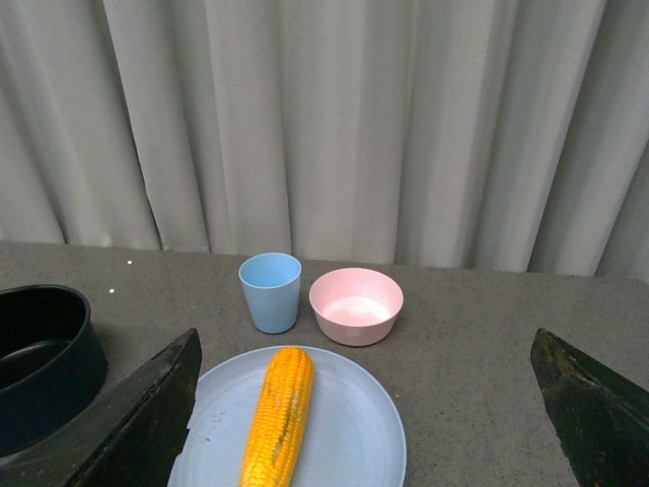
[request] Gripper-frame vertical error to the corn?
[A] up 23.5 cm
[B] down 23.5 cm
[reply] B
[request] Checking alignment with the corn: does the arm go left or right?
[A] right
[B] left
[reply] B
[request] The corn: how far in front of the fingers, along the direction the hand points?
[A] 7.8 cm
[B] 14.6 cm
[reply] B
